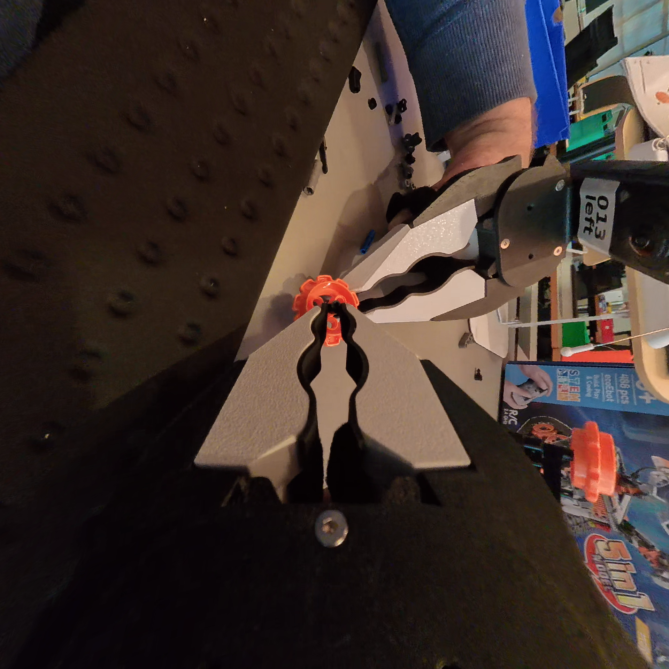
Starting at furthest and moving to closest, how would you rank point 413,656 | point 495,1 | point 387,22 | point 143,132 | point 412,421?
1. point 387,22
2. point 495,1
3. point 143,132
4. point 412,421
5. point 413,656

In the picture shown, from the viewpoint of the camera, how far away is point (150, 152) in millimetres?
104

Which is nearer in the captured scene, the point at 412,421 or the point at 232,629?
the point at 232,629

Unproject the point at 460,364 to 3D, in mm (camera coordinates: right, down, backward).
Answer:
(152, 37, -340)

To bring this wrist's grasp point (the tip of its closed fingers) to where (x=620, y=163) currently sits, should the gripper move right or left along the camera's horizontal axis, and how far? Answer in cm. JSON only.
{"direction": "right", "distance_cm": 14.7}

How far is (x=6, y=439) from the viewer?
7.6cm

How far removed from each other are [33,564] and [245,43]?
0.216 metres

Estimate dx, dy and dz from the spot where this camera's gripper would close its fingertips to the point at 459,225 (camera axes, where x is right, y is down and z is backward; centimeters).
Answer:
(7.3, -4.9, -1.2)

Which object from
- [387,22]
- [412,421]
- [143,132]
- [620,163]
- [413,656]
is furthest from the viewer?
[387,22]

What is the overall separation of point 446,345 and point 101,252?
0.995ft

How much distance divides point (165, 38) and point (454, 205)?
14.9 centimetres

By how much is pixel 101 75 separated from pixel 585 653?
7.15 inches

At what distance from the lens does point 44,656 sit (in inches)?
1.54

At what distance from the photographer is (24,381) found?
0.079m

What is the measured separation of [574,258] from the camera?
2127 millimetres

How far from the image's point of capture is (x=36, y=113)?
84 mm

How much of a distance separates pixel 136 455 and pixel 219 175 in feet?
0.380

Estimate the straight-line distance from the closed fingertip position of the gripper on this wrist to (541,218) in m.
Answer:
0.138

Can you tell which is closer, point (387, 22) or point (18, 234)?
point (18, 234)

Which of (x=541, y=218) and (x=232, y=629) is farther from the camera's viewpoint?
(x=541, y=218)

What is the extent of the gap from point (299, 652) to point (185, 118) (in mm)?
161

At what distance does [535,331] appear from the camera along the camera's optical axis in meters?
0.652

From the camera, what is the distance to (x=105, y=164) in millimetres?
94

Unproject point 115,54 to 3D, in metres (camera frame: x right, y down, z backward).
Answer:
(-0.077, -0.098, -0.098)

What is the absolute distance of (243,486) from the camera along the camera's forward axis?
0.060 metres

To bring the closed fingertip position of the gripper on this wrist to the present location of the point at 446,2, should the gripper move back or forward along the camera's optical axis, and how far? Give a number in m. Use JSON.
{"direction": "forward", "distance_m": 0.038}

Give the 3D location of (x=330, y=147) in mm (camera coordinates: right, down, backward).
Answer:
(-3, -135, -203)
